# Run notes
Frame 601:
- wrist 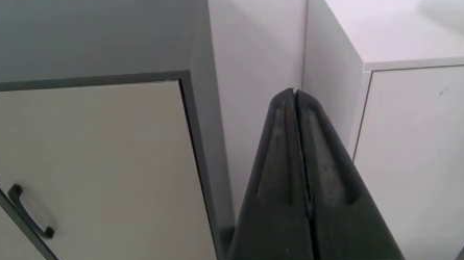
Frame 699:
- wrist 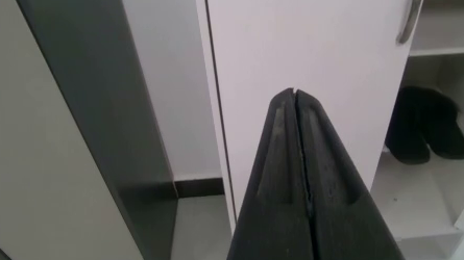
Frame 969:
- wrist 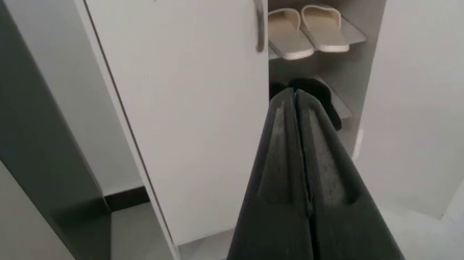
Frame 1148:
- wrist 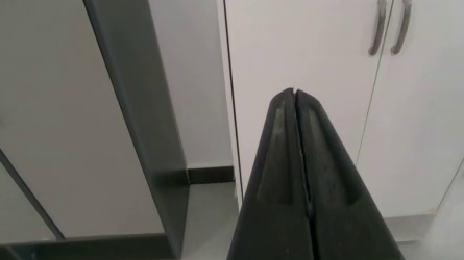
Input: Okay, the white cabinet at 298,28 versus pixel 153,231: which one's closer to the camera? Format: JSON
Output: {"result": "white cabinet at 298,28"}
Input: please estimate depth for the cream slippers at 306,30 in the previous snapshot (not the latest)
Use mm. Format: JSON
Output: {"result_mm": 661}
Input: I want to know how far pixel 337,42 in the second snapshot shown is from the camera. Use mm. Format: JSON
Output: {"result_mm": 375}
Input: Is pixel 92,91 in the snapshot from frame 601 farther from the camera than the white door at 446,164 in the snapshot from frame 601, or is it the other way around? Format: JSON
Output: {"result": "white door at 446,164 in the snapshot from frame 601"}
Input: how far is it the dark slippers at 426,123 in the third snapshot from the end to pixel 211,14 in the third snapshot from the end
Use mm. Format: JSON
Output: {"result_mm": 469}
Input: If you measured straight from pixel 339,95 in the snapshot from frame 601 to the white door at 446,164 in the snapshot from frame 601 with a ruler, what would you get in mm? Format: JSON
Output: {"result_mm": 175}
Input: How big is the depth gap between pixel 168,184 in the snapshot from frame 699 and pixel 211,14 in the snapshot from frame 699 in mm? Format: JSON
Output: {"result_mm": 533}
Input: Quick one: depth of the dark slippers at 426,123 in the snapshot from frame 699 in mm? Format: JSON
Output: {"result_mm": 600}
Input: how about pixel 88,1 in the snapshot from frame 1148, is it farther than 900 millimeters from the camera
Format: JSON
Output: {"result": false}
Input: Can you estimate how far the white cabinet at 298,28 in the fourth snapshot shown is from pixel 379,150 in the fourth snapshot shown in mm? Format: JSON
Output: {"result_mm": 329}
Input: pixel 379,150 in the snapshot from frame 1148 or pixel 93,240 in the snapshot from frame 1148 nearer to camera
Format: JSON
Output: {"result": "pixel 379,150 in the snapshot from frame 1148"}
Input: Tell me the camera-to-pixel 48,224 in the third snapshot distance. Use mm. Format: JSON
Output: {"result_mm": 680}
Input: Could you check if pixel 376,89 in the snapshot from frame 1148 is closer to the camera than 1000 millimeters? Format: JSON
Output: {"result": true}
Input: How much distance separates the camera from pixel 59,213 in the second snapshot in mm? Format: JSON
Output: {"result_mm": 593}
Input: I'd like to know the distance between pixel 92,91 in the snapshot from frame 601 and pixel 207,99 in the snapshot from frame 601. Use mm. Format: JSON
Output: {"result_mm": 176}
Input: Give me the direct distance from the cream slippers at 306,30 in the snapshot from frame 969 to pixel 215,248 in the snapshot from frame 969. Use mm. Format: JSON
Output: {"result_mm": 639}
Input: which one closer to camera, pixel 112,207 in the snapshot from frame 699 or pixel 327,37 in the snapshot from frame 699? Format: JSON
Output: {"result": "pixel 327,37 in the snapshot from frame 699"}
